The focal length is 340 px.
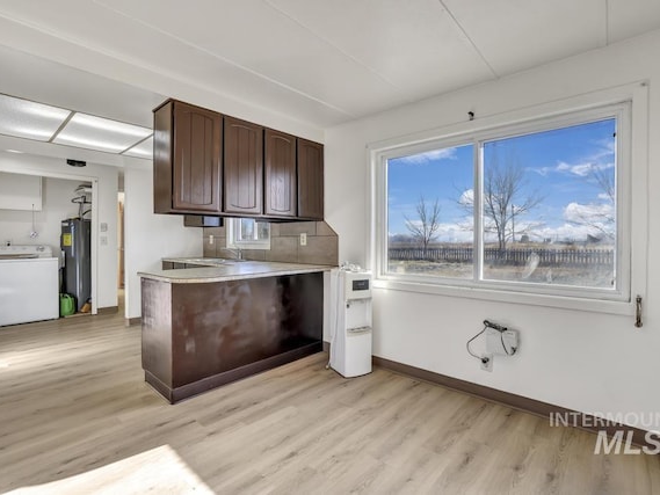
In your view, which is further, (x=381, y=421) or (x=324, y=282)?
(x=324, y=282)

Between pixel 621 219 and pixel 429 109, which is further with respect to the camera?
pixel 429 109

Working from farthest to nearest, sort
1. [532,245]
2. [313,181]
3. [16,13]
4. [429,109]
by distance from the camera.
[313,181] > [429,109] > [532,245] > [16,13]

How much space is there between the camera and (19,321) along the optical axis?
4.84 meters

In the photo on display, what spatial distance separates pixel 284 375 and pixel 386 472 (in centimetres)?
147

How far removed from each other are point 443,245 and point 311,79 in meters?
1.70

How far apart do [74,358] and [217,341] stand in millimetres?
1795

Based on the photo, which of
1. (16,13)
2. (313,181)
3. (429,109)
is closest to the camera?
(16,13)

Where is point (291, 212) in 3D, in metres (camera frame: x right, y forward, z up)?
(-0.38, 3.43, 0.35)

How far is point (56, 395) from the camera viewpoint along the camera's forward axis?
8.72 ft

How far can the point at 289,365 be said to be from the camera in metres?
3.25

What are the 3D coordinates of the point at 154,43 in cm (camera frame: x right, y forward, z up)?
(-106, 209, 124)

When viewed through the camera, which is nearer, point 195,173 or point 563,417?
point 563,417

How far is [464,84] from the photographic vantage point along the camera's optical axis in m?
2.51

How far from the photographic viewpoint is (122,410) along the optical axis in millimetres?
2411

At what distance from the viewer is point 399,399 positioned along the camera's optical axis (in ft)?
8.27

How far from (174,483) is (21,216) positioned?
18.7 ft

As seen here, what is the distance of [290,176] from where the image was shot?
3.41 meters

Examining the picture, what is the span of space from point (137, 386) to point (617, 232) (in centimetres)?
364

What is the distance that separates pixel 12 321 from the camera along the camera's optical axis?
188 inches

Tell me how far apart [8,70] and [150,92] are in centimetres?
76

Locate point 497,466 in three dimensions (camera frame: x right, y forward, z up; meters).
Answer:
(0.89, 1.74, -1.16)

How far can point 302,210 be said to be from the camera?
11.5 ft
